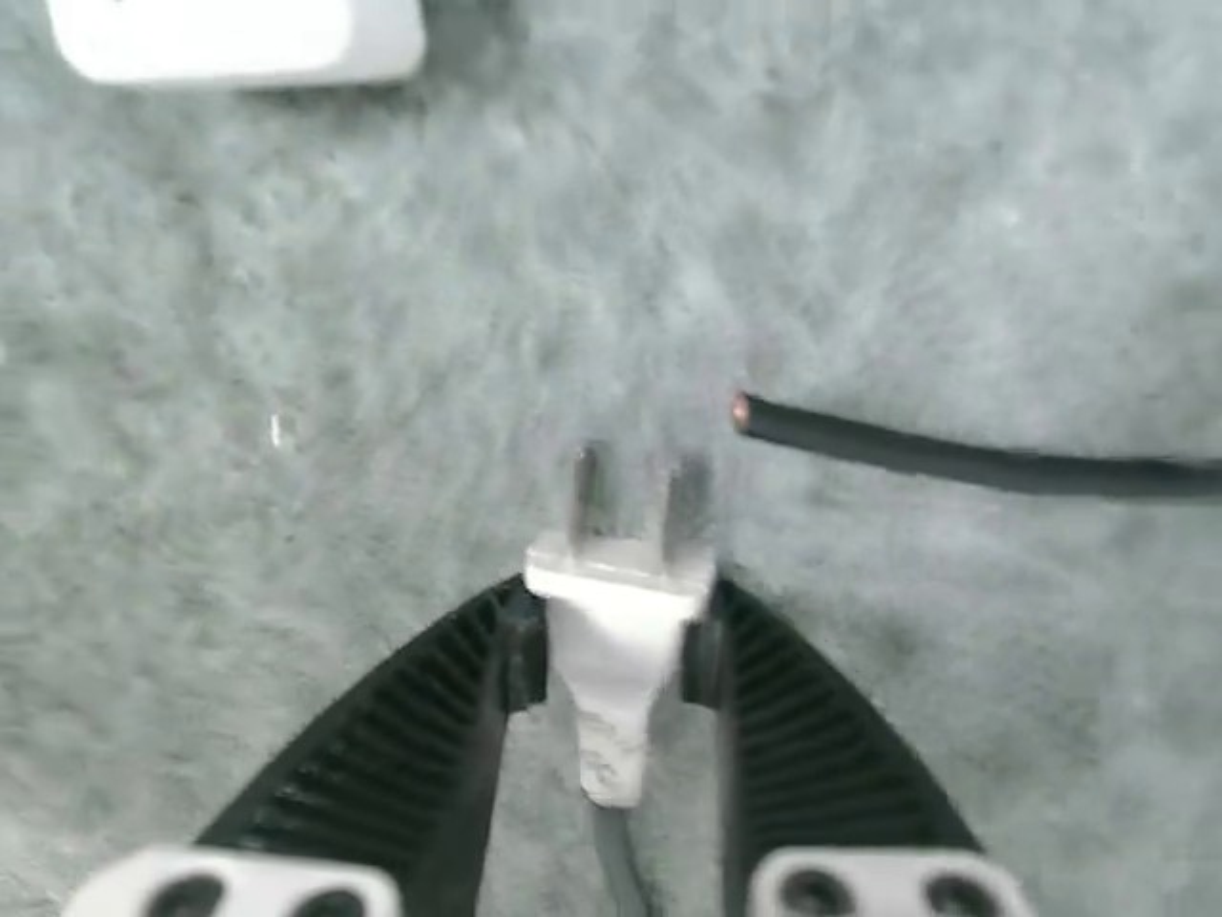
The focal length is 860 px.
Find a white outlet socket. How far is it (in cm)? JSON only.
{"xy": [230, 39], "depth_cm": 10.0}
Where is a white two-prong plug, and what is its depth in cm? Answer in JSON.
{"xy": [615, 572], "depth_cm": 12.1}
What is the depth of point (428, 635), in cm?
11.3
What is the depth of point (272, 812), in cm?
8.5
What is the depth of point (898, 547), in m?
0.128
